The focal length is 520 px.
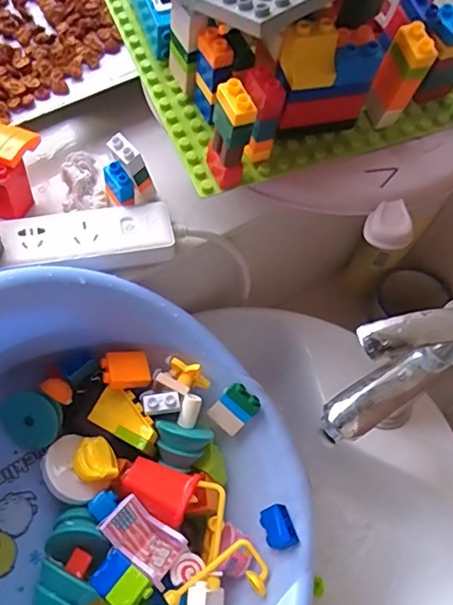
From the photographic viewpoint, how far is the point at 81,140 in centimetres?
55.7

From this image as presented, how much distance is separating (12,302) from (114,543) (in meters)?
0.210

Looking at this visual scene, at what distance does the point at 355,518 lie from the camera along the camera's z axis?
22.46 inches

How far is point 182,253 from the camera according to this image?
1.661 ft

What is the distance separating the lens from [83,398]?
18.42 inches

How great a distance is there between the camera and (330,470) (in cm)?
58.2

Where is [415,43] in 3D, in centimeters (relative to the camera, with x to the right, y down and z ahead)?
(12.9, -18.0, 41.3)

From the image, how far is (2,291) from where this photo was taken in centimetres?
37.4

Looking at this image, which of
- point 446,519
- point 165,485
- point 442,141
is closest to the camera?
point 165,485

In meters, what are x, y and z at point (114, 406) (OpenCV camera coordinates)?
(-0.102, 0.094, 0.452)

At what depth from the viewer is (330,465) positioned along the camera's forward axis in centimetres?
58.2

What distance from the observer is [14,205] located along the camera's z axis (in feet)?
1.611

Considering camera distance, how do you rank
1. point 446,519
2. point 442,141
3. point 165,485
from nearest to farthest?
point 165,485
point 442,141
point 446,519

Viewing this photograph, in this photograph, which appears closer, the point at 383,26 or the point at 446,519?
the point at 383,26

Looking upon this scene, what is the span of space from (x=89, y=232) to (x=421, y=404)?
380 millimetres

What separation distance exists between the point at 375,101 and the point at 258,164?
0.111 meters

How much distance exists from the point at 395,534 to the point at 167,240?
380 millimetres

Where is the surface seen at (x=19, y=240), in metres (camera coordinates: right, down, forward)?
(-0.185, -0.055, 0.449)

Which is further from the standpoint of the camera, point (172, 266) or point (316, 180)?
point (172, 266)

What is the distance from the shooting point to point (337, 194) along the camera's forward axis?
1.433 feet

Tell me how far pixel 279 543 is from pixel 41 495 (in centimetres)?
20.6

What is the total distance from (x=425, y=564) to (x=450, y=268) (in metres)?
0.386

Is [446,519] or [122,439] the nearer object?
[122,439]
